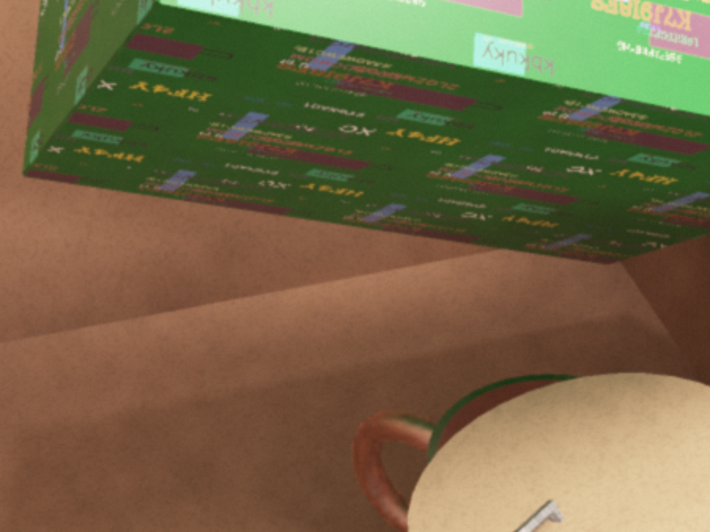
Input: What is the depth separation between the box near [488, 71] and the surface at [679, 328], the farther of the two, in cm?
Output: 25 cm.
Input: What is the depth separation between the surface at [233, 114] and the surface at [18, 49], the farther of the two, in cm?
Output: 16 cm.
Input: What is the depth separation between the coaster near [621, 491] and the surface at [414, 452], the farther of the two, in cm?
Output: 15 cm.
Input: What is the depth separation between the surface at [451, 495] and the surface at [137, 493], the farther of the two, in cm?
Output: 13 cm.
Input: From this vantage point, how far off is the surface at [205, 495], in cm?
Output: 54 cm.
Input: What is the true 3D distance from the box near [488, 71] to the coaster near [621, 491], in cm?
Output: 13 cm.
